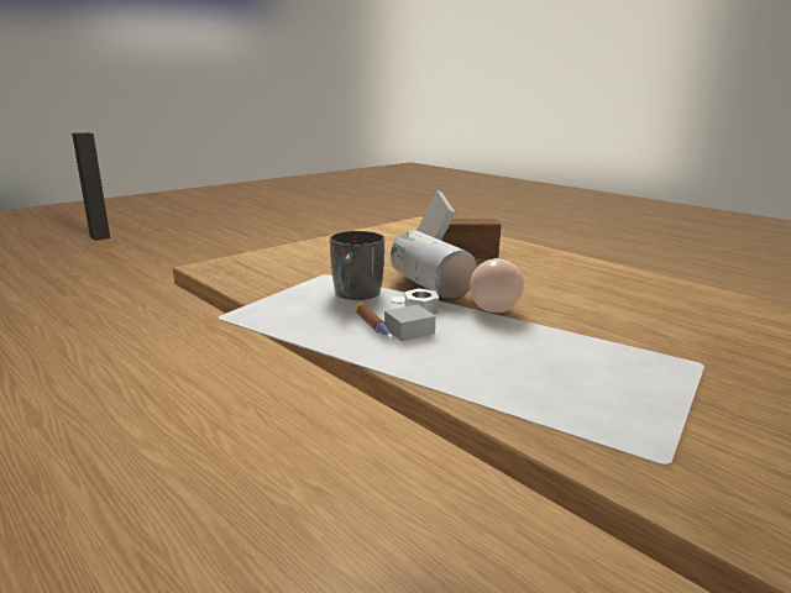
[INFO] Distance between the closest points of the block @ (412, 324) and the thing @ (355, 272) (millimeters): 65
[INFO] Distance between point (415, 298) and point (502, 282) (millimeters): 104
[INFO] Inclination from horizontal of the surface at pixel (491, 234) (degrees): 90
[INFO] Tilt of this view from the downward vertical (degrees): 69
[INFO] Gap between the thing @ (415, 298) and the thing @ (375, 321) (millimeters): 45
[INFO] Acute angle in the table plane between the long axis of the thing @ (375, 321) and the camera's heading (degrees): 25
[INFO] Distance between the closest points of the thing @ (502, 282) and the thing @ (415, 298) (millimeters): 40
